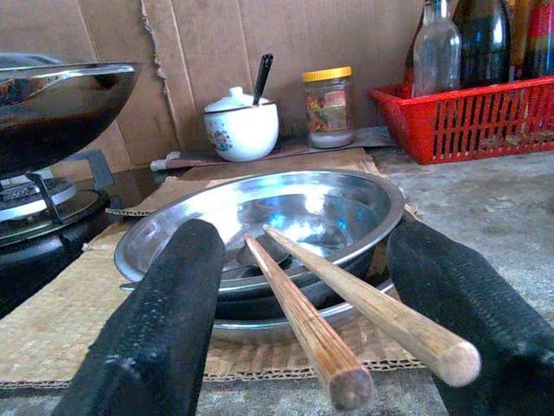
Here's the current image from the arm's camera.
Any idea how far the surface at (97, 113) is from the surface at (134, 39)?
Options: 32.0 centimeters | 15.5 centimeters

32.0 centimeters

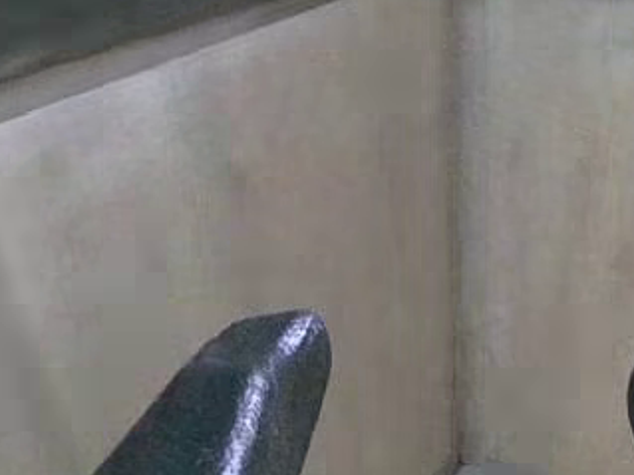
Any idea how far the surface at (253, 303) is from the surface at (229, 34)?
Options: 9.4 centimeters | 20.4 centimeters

20.4 centimeters

